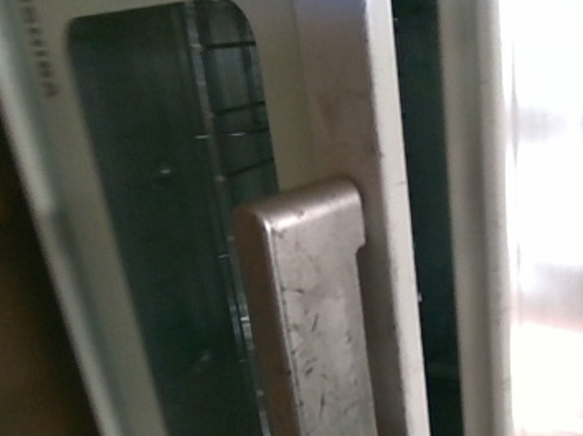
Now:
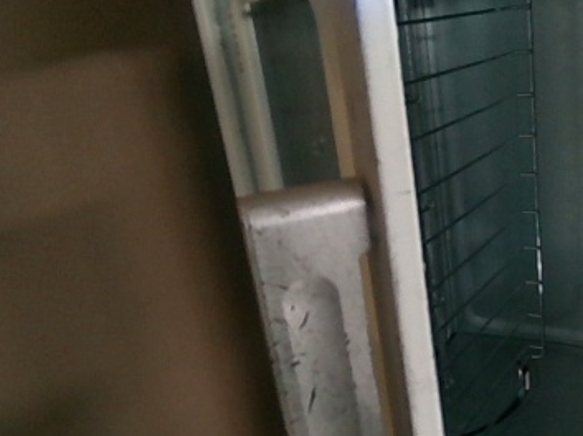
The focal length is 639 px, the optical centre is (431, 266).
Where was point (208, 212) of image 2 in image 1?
[17, 254]
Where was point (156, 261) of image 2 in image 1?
out of view
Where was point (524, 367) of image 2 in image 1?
hidden
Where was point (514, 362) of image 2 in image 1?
hidden
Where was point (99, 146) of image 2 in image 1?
out of view
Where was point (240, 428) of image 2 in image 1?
out of view
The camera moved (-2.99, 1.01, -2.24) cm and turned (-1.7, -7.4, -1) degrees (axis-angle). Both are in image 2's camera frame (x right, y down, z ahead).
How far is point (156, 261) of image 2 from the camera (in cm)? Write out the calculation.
In image 1: out of view, so can't triangulate
Depth ≈ 27.6 cm
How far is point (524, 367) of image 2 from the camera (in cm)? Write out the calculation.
In image 1: hidden, so can't triangulate
Depth ≈ 43.9 cm
